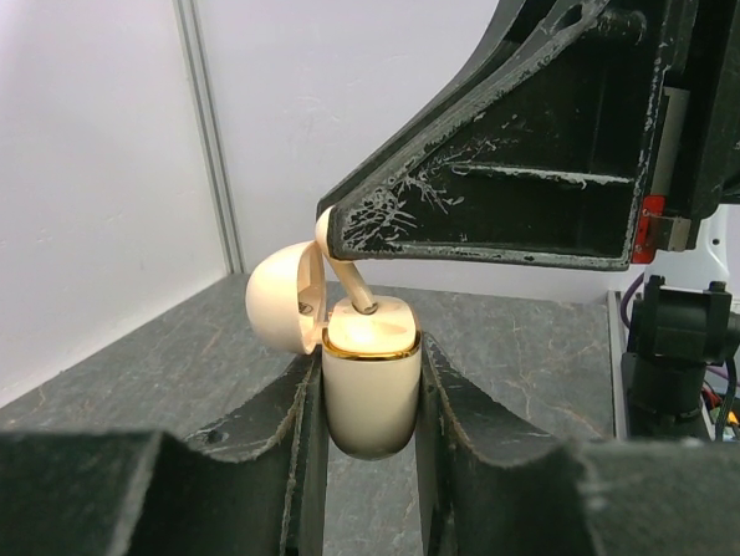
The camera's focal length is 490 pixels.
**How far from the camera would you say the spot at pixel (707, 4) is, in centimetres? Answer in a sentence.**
The camera is 12.2 cm from the spot at pixel (707, 4).

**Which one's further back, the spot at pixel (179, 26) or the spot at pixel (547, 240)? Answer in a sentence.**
My answer is the spot at pixel (179, 26).

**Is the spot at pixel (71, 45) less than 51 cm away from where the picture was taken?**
No.

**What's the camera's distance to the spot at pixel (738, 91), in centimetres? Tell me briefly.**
Estimated at 12.0 cm.

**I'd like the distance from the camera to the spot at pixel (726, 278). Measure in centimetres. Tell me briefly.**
41.6 cm or so.

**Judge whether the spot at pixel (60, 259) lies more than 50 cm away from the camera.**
Yes.

